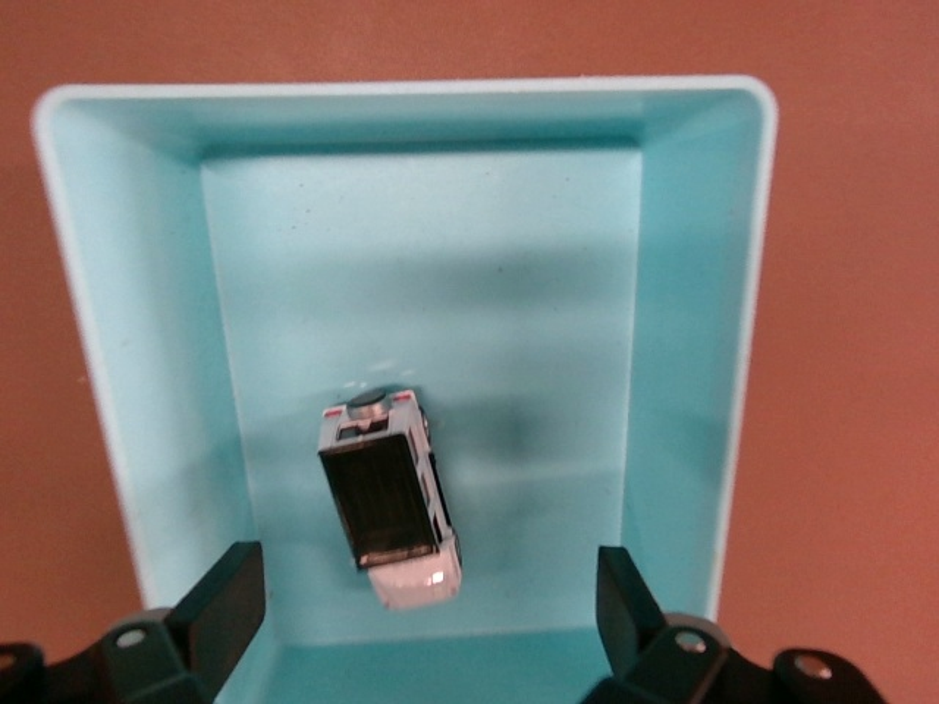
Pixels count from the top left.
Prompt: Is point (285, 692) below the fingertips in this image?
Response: Yes.

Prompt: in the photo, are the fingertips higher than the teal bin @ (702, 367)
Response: No.

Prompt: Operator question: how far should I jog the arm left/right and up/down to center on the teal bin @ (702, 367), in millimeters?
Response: Right: 109 mm, up: 45 mm.

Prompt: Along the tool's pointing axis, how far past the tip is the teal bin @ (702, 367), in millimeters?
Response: Approximately 82 mm.

